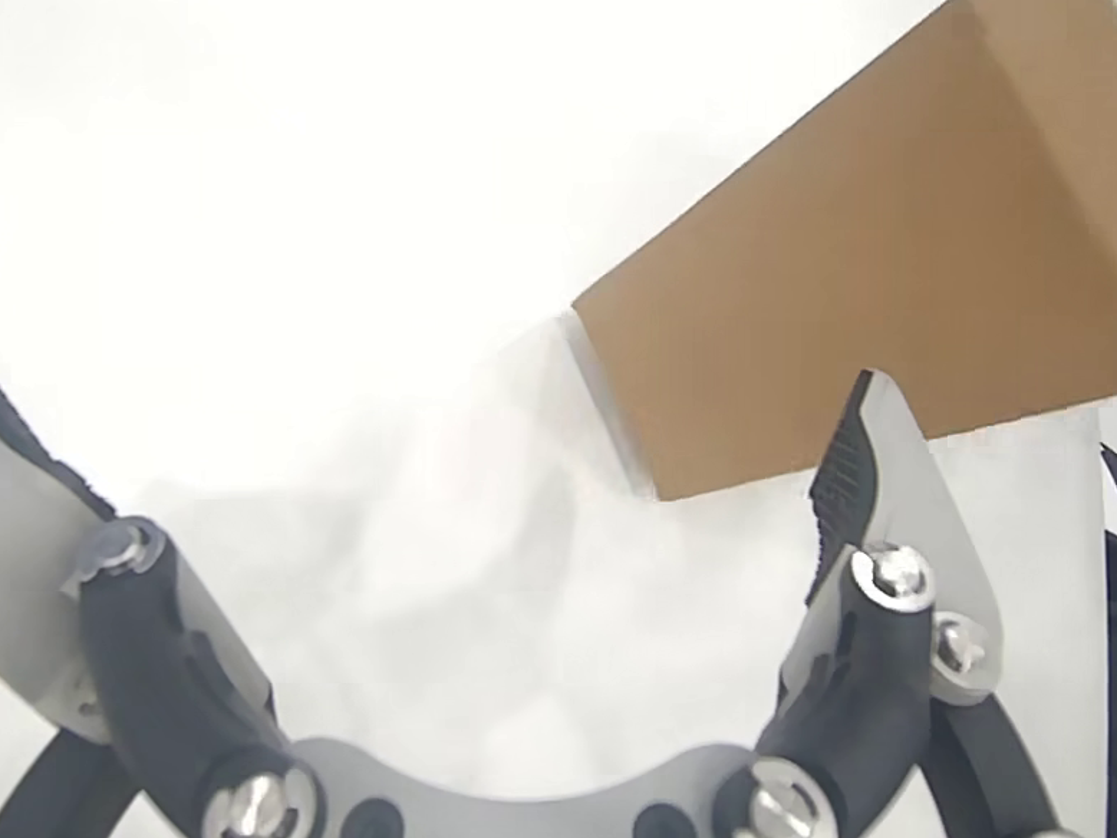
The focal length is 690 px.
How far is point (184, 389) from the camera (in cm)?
21.8
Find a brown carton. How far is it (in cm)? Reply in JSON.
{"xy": [1004, 220], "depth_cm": 13.1}
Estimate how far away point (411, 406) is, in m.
0.245
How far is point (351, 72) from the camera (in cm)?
27.7
